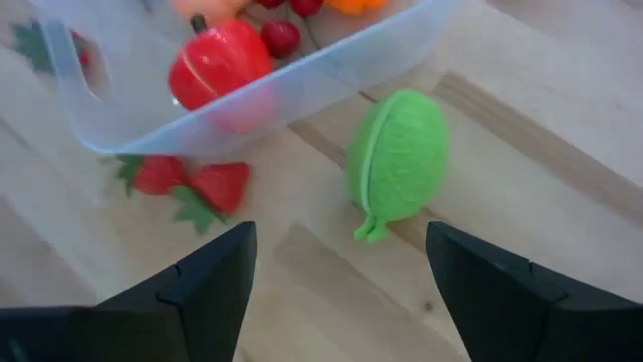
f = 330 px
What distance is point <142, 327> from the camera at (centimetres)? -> That's 4.5 centimetres.
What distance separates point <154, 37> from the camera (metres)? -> Depth: 0.236 metres.
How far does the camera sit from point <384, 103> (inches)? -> Its depth is about 6.7 inches.
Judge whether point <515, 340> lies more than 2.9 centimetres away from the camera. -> yes
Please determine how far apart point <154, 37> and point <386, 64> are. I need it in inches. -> Looks like 6.7 inches.
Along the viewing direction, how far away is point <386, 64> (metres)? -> Approximately 0.184 metres.
